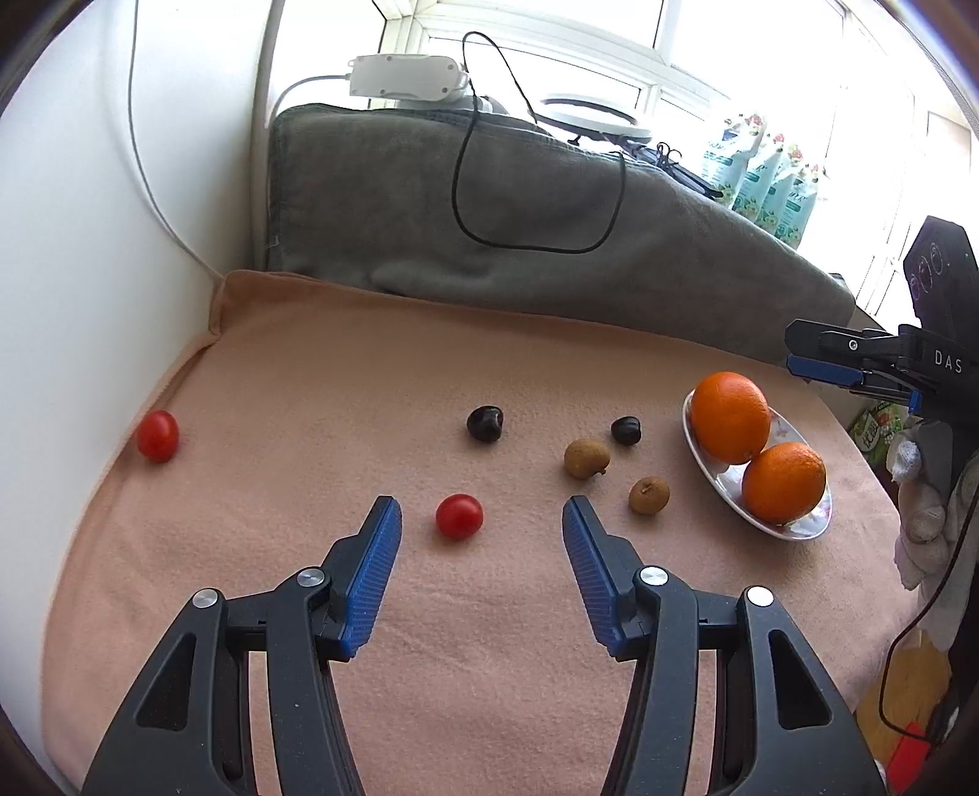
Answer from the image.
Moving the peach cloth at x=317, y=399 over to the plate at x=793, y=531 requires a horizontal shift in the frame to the right.
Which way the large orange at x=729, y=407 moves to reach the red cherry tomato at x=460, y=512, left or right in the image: left.
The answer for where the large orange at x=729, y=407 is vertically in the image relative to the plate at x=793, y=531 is up.
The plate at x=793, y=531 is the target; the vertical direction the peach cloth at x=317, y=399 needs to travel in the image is down.
